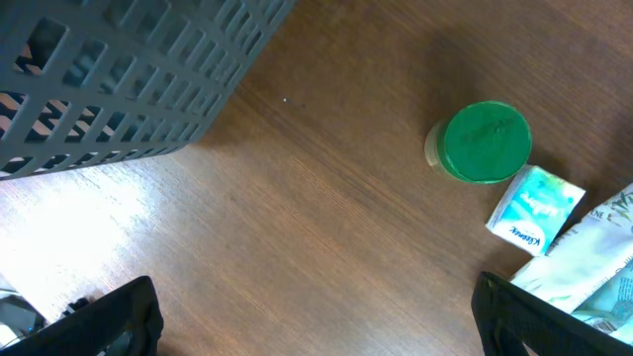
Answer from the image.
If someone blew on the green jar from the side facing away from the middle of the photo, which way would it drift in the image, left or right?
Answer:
left
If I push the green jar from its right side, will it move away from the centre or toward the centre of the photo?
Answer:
toward the centre
